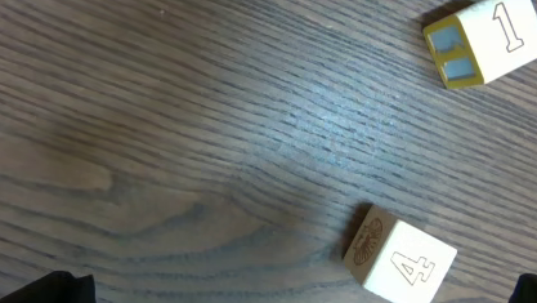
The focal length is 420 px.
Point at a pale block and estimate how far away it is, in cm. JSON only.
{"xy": [399, 259], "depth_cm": 16.3}
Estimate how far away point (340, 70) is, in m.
0.185
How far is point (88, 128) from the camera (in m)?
0.172
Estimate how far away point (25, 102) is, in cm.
16.7
